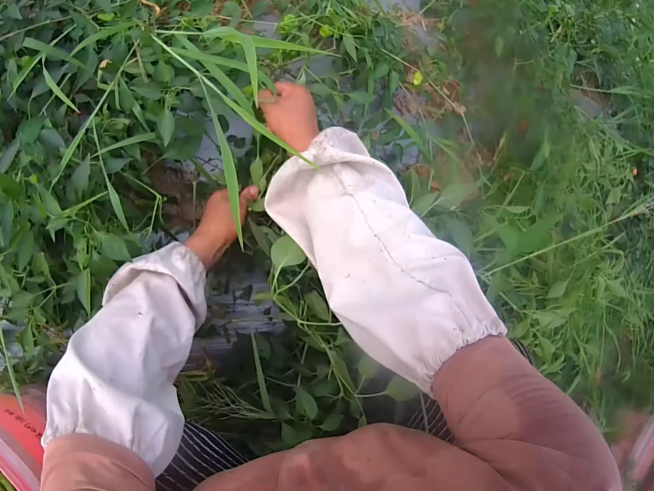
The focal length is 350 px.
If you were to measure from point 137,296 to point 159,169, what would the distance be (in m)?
0.325

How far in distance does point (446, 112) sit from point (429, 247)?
0.459 m

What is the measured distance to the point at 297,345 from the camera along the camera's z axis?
547 millimetres

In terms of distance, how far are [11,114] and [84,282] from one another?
1.042 ft

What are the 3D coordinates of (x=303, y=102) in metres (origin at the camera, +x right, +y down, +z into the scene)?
(-0.027, -0.186, 0.422)

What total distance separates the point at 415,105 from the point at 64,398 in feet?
2.561

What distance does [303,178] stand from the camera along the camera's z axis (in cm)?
40.3

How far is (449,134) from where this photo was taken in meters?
0.690

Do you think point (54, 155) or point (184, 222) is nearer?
point (54, 155)

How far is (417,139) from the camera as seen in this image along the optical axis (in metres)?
0.573

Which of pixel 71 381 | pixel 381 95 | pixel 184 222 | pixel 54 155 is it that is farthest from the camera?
pixel 381 95

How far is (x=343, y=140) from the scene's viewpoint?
1.301 ft

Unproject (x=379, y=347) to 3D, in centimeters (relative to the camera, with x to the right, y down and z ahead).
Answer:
(5.0, 9.3, 30.4)

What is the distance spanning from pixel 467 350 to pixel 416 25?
81.8 centimetres

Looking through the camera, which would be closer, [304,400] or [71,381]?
[71,381]

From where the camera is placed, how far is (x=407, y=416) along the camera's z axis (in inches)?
16.94

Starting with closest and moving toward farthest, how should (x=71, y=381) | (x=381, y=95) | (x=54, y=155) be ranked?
(x=71, y=381) → (x=54, y=155) → (x=381, y=95)

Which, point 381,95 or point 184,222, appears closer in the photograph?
point 184,222

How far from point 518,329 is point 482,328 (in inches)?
14.66

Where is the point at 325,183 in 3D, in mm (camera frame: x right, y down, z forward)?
(-1, -68, 376)

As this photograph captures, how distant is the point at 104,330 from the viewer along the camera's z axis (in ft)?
0.876

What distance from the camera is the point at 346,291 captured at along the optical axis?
0.356m

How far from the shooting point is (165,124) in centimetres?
35.1
